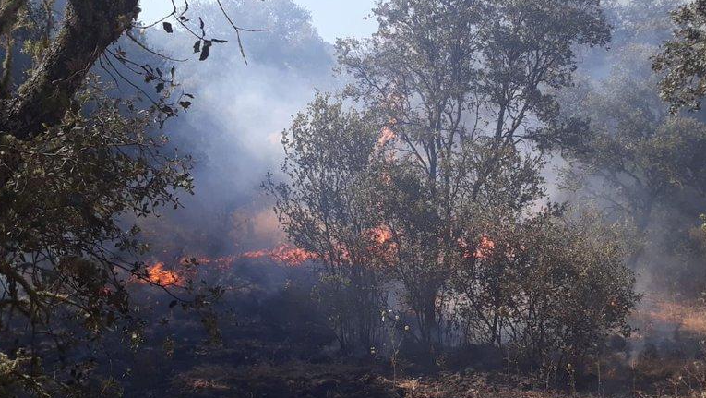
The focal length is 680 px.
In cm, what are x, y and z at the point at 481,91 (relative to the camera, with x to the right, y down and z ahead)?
(469, -391, 2477)

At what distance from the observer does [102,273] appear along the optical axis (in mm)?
5177

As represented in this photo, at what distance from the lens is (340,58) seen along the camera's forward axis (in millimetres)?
27954

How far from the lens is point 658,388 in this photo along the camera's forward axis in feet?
46.8

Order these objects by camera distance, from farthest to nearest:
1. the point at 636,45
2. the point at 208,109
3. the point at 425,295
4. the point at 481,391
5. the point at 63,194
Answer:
the point at 636,45
the point at 208,109
the point at 425,295
the point at 481,391
the point at 63,194

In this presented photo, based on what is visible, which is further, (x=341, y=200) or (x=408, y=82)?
(x=408, y=82)

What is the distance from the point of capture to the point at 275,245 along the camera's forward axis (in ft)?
108

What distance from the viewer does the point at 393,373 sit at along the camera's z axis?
17.1 m

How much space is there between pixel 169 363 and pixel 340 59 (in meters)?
14.7

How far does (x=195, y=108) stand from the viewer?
47462mm

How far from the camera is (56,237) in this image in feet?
19.0

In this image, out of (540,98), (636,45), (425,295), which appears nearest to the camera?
(425,295)

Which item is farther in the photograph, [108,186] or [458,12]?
[458,12]

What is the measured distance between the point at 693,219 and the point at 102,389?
107 feet

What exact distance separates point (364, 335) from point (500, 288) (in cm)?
573

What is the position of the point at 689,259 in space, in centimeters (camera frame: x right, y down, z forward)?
(1550, 276, 3099)

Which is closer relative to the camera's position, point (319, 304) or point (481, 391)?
point (481, 391)

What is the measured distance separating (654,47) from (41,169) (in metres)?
68.6

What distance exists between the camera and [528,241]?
640 inches

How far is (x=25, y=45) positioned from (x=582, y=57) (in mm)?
64355

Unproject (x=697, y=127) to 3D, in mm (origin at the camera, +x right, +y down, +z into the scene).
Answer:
(15896, -3279, 31006)

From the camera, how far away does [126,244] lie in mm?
6803

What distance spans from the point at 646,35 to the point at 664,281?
4615 cm
